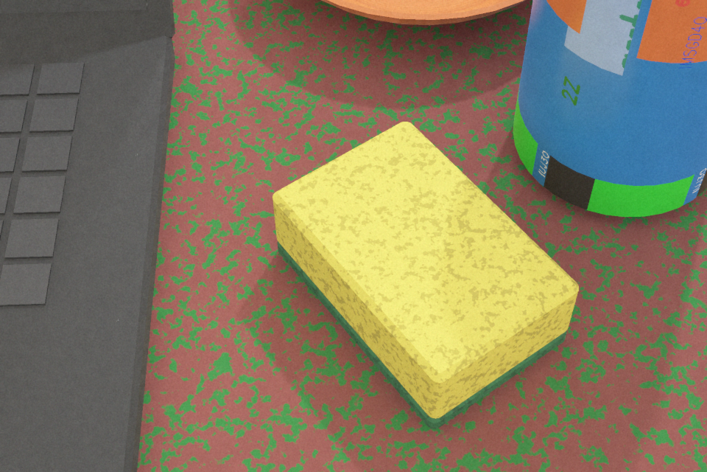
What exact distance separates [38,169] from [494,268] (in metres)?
0.167

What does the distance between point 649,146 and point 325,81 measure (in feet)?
0.449

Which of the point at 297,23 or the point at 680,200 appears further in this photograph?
the point at 297,23

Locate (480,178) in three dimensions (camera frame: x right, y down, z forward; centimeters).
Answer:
(4.7, -2.1, 40.5)

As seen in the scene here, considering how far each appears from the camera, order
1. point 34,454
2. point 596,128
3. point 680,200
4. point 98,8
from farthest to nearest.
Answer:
point 98,8 → point 680,200 → point 596,128 → point 34,454

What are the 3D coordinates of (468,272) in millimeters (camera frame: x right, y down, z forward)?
(36, 11, 340)

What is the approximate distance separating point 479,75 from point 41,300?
0.624ft

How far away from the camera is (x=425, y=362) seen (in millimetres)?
322

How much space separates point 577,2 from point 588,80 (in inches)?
1.07

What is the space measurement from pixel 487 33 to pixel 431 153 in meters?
0.102

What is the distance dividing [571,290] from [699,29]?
85mm

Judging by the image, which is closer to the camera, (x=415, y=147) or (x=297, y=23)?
(x=415, y=147)

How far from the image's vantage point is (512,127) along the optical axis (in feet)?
1.376

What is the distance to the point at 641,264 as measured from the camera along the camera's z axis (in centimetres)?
38.1

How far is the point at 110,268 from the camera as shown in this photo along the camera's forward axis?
367mm

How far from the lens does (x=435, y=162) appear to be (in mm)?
367

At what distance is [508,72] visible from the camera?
43.7 centimetres

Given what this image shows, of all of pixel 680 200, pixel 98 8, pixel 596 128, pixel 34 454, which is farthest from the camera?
pixel 98 8

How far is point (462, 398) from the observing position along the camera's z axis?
13.31 inches

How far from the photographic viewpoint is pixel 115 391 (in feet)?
1.111

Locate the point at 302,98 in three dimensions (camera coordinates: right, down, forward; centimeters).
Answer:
(-2.0, -5.4, 43.0)

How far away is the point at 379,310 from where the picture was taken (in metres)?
0.332

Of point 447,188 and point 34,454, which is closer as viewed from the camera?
point 34,454
